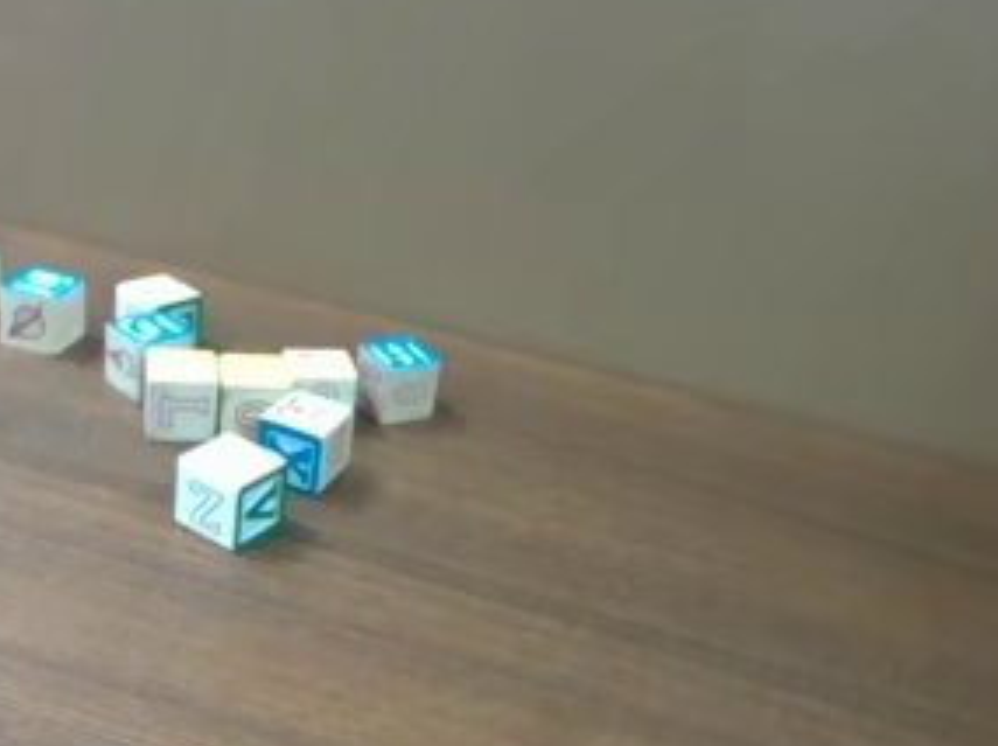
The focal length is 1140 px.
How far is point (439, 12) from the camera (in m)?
0.589
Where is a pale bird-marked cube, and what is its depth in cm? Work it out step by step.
Pixel: (229, 485)
Endpoints: (231, 436), (231, 548)
Size in pixels = 548 − 436 = 112 px
True size ≈ 4.3 cm
Distance from the camera = focal length × true size / size in pixels = 1140 × 4.3 / 112 = 43.8 cm
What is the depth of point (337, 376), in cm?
51.4
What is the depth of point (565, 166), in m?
0.608
